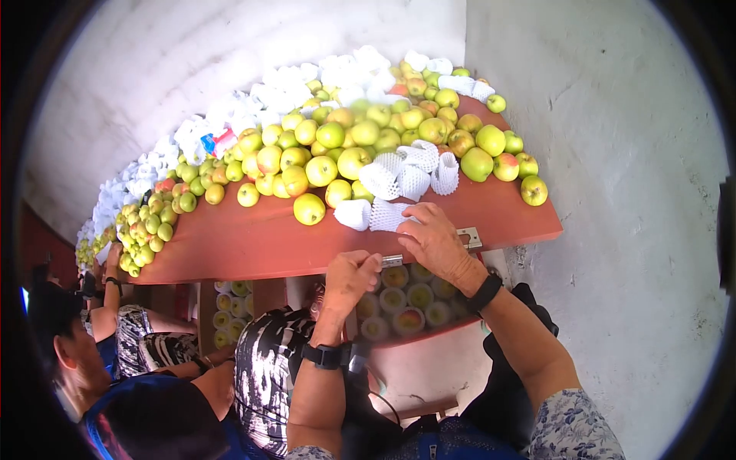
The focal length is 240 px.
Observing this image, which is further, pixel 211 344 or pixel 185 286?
pixel 185 286

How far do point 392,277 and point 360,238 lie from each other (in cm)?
29.9

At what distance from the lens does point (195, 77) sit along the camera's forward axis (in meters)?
0.602

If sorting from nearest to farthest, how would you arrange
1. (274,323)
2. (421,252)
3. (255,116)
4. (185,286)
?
(421,252) < (274,323) < (255,116) < (185,286)

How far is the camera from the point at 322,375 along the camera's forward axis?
0.284 metres

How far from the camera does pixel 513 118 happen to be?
55.7 centimetres

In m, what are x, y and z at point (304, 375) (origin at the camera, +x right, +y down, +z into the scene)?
(-0.106, 0.202, 0.285)

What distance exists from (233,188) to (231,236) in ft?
0.577

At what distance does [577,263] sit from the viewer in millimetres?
390

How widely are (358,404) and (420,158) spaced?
0.480 meters

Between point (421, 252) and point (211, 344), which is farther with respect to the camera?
point (211, 344)

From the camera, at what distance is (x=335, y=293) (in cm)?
32.1

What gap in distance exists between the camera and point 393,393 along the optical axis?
0.677m

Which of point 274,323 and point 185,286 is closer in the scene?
point 274,323

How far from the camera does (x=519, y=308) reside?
279mm

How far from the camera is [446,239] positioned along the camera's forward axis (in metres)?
0.328

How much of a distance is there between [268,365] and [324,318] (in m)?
0.200

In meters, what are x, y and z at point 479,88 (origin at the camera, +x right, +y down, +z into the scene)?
(0.317, -0.463, 0.584)

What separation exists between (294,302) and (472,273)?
2.438 feet

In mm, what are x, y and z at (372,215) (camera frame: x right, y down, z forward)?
(-11, -37, 444)

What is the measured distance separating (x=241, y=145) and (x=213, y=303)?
0.591 m

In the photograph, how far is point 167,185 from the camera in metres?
0.647

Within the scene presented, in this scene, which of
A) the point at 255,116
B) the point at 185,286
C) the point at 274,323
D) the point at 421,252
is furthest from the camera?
the point at 185,286
